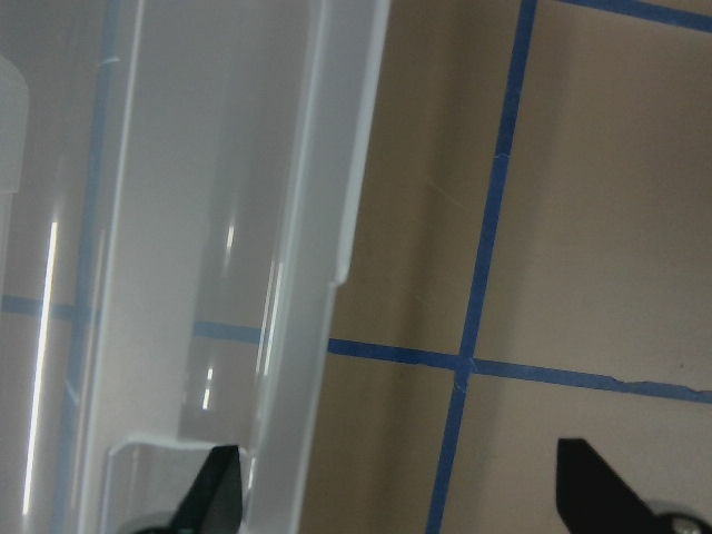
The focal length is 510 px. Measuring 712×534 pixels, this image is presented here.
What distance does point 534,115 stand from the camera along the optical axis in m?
0.322

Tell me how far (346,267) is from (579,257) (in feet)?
0.497

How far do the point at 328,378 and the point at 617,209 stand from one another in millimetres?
217

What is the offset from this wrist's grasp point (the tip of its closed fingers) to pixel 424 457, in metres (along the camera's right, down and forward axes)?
(0.030, 0.069, 0.182)

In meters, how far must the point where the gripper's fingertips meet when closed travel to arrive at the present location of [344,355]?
0.172

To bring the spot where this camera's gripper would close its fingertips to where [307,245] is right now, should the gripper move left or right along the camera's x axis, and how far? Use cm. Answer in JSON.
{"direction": "left", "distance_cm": 4.5}

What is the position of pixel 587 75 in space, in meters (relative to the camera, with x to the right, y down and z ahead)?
(0.141, -0.118, 0.322)

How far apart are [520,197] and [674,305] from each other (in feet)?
0.427

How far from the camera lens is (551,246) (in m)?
0.332

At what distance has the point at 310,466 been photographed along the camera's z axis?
337 mm

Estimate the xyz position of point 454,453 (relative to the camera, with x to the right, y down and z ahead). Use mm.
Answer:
(61, 127, 343)

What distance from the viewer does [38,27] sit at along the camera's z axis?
11.61 inches

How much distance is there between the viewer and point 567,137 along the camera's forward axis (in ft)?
1.066

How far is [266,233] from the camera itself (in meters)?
0.318

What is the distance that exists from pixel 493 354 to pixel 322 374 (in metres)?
0.113

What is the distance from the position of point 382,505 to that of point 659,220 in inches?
10.33

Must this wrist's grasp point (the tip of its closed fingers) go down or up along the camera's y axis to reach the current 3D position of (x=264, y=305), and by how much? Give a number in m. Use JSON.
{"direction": "up", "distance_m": 0.034}

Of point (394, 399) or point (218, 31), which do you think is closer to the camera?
point (218, 31)

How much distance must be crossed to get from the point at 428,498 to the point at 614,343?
0.532 ft

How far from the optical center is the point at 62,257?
311 mm

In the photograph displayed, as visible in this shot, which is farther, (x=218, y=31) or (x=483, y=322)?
(x=483, y=322)

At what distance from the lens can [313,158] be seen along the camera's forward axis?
0.315m

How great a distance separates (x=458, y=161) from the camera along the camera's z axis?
0.322 metres

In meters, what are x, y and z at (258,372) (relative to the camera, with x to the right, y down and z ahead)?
(-0.066, 0.069, 0.328)
